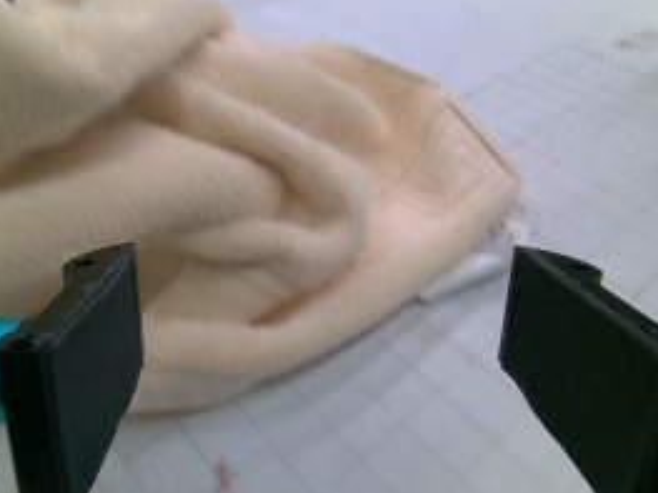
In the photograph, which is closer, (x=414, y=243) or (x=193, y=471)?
(x=193, y=471)

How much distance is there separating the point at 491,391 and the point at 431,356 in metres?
0.024

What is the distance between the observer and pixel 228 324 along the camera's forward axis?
181mm

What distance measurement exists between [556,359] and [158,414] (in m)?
0.133

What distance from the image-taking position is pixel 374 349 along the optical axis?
0.206 m

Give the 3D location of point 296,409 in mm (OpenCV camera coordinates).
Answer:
(-11, 56, 185)

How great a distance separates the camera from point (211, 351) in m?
0.175

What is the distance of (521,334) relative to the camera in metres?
0.102

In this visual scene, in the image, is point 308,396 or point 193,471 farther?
point 308,396

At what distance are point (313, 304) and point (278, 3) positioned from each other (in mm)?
322

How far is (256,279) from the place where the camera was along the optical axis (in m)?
0.187

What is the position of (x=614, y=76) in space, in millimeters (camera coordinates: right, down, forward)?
(189, -114, 384)

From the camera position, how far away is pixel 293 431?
17.9cm

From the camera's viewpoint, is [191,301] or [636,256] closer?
[191,301]

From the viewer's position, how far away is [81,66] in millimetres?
137

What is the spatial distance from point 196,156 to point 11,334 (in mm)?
106

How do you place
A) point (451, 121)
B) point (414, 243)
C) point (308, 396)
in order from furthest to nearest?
point (451, 121), point (414, 243), point (308, 396)

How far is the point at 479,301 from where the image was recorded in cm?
22.9

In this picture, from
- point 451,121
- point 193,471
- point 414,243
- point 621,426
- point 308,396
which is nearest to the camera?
point 621,426

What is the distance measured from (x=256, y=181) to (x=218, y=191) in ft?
0.050

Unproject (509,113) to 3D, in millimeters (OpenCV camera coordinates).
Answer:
(107, -79, 339)

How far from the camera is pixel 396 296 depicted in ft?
0.714

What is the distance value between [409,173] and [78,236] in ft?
0.547
